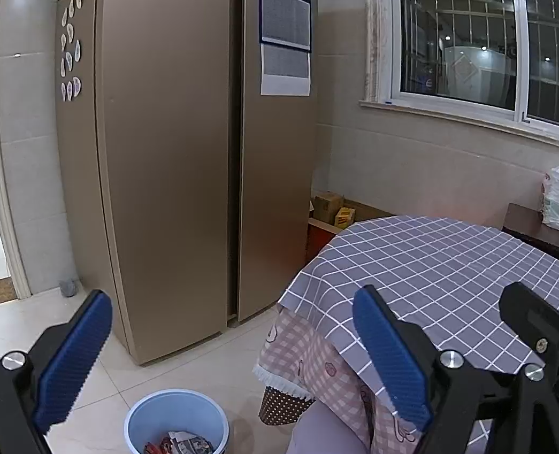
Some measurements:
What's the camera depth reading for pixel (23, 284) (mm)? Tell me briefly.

Somewhere near 1259 millimetres.

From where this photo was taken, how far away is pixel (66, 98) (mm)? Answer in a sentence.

It's about 961 millimetres away.

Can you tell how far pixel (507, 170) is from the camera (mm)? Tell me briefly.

About 1169 millimetres from the camera.

